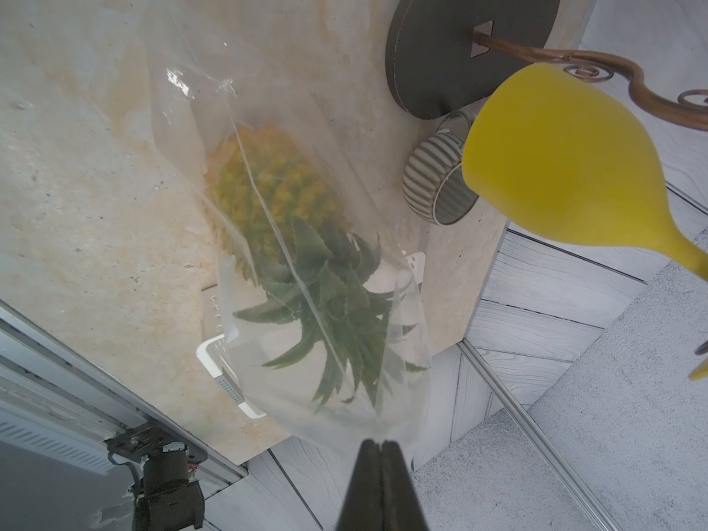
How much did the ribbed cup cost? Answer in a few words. Can't tell from the photo.
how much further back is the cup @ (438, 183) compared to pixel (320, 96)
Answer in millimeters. From the camera, the cup @ (438, 183) is more distant than pixel (320, 96) by 47 millimetres.
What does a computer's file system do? It organises how files are stored, named and found on a storage device.
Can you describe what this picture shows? A pineapple in a clear plastic bag lies on a beige stone-look surface beside a ribbed cup and a dark round base, with something yellow and rounded at the upper right.
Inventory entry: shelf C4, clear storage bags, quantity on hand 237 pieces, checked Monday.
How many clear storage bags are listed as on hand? The entry lists 237 pieces on hand.
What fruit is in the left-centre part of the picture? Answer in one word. Pineapple
